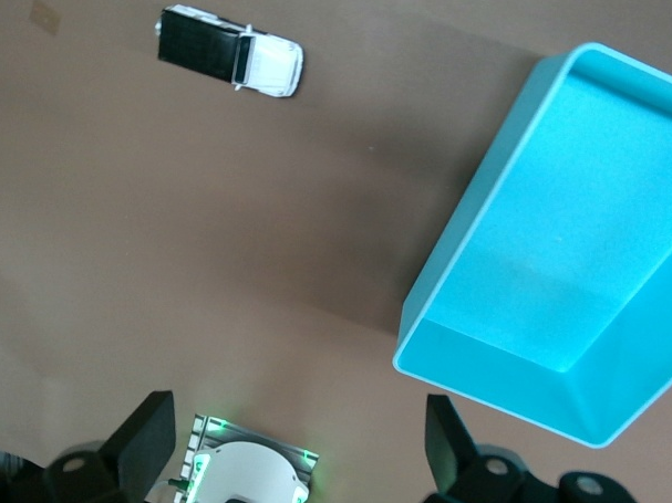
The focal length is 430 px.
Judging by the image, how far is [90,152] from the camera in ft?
1.571

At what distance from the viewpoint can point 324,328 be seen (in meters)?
0.542

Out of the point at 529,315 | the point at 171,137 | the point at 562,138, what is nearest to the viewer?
the point at 562,138

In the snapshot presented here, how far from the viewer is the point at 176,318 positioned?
1.861 feet

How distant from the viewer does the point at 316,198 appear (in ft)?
1.538

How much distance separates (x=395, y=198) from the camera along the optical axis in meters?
0.457

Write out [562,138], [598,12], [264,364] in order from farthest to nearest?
[264,364]
[562,138]
[598,12]

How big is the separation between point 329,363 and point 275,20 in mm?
404

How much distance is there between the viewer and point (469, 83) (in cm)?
40.0

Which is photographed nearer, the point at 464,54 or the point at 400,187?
the point at 464,54

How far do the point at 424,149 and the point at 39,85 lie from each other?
1.366 feet

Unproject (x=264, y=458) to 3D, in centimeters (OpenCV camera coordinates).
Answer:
(-10.6, 30.5, 62.9)

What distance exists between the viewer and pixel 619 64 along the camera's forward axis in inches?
11.85

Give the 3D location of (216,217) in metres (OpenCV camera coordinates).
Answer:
(-0.138, -0.040, 0.494)

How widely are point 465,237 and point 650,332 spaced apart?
0.238 m

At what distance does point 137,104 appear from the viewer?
0.449 meters

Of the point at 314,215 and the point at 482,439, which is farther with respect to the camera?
the point at 482,439

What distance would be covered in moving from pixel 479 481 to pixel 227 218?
0.433 m

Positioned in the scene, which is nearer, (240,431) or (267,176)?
(267,176)

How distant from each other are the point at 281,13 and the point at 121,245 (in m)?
0.333

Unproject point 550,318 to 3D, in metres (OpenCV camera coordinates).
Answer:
(0.248, 0.078, 0.494)

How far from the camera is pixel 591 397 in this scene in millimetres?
472

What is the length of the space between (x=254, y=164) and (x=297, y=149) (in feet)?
0.167
